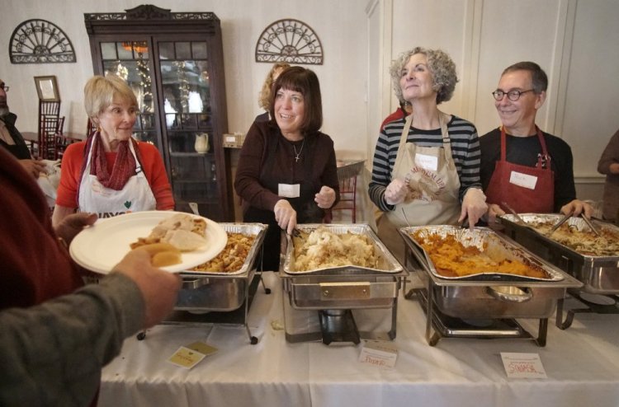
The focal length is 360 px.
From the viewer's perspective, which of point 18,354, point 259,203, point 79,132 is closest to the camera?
point 18,354

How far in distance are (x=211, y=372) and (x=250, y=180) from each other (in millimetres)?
953

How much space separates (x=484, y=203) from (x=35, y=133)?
18.9 feet

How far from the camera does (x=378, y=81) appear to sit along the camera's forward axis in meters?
3.39

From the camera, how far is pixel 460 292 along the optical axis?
1072 millimetres

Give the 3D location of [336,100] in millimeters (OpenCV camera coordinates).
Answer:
(350, -1342, 4637)

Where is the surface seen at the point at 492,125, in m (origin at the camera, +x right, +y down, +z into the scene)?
(1.63, -0.69, 3.16)

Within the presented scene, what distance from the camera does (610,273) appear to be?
3.80 feet

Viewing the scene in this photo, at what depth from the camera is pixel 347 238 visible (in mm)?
1457

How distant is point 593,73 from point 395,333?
3.30 meters

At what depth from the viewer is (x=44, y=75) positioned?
470 centimetres

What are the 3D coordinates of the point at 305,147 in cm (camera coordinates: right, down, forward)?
(-2, -29, 187)

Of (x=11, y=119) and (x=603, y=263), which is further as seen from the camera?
(x=11, y=119)

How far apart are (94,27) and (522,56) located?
4.43 meters

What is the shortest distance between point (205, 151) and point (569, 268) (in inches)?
159

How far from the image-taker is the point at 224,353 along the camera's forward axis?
44.0 inches

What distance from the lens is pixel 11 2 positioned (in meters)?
4.50

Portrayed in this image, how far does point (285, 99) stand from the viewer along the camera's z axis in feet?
5.70

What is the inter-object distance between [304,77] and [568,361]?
4.92 feet

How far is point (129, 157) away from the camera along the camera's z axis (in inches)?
69.7

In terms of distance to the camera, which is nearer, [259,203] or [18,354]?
[18,354]

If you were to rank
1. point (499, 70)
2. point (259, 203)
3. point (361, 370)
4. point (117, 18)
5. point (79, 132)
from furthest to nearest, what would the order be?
1. point (79, 132)
2. point (117, 18)
3. point (499, 70)
4. point (259, 203)
5. point (361, 370)

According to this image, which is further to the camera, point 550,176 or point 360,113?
point 360,113
